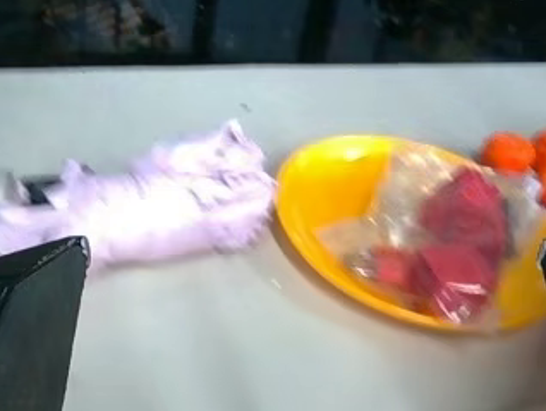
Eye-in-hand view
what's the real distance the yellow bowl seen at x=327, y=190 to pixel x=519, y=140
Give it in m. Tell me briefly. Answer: Somewhere around 0.183 m.
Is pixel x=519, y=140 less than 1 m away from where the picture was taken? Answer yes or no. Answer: yes
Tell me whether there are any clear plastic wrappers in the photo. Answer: Yes, there is clear plastic wrapping in the photo.
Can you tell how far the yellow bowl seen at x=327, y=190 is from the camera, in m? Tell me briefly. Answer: About 0.467 m from the camera.
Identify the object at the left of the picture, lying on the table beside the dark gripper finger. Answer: It is a crumpled, pale lavender piece of soft material that looks like cloth.
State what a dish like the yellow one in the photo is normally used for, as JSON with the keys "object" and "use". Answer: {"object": "yellow dish", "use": "holding or serving food"}
